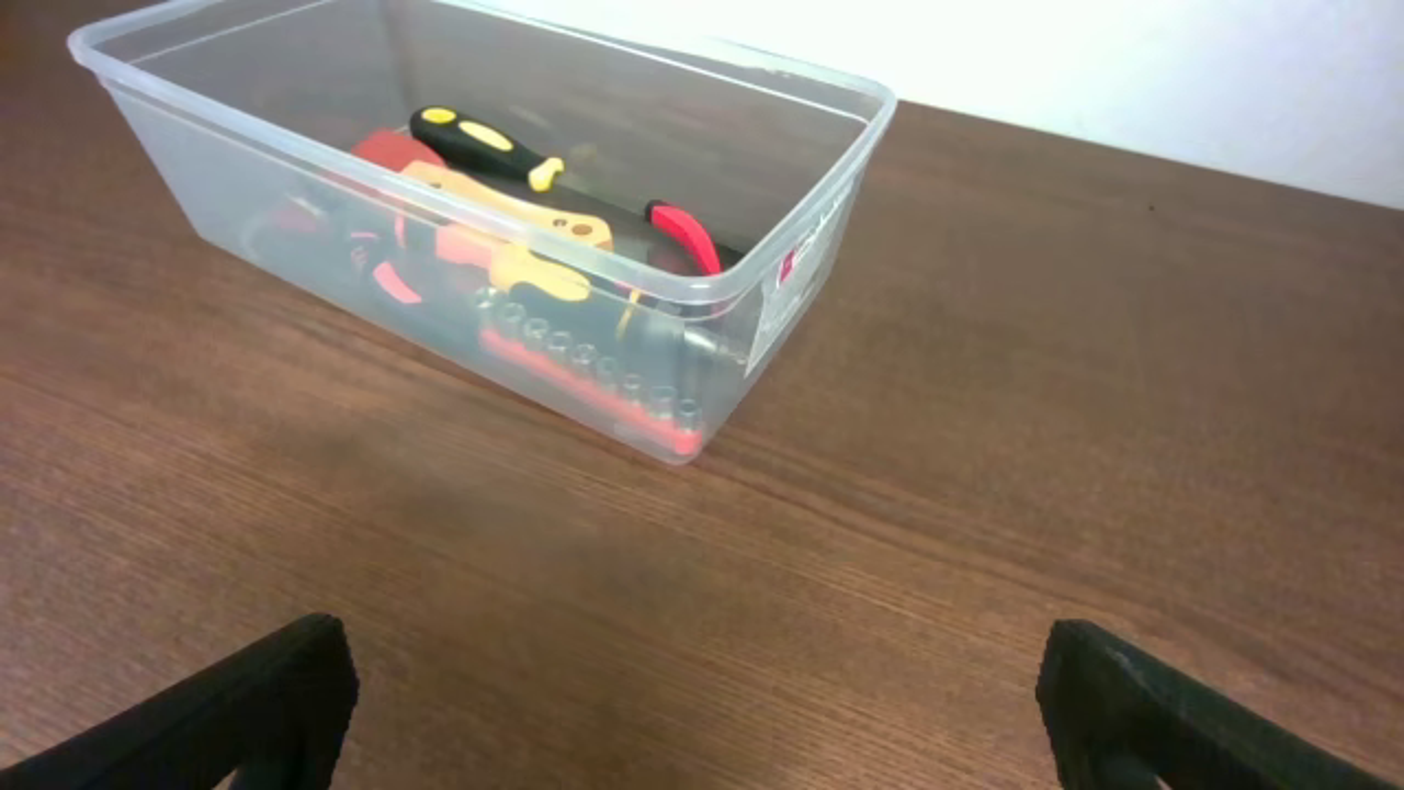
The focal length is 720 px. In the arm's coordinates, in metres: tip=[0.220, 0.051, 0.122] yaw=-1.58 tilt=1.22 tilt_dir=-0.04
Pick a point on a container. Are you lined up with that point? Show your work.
Container: pixel (865, 99)
Going straight down, the gripper lands: below the image
Gap right in the image ≈ 0.077 m
Gap up in the image ≈ 0.279 m
Image right, in the arm's axes = (cos(yaw), sin(yaw)) = (cos(-1.58), sin(-1.58)) = (-0.009, -1.000)
Image up, in the arm's axes = (-sin(yaw), cos(yaw)) = (1.000, -0.009)
Move = gap right * image right + gap up * image up = 0.077 * (-0.009, -1.000) + 0.279 * (1.000, -0.009) = (0.278, -0.080) m
New position = tip + move = (0.220, 0.051) + (0.278, -0.080) = (0.498, -0.029) m
Length of the move = sqrt(0.278^2 + (-0.080)^2) = 0.289 m
Lined up (within 0.02 m)? 0.289 >= 0.02, so no
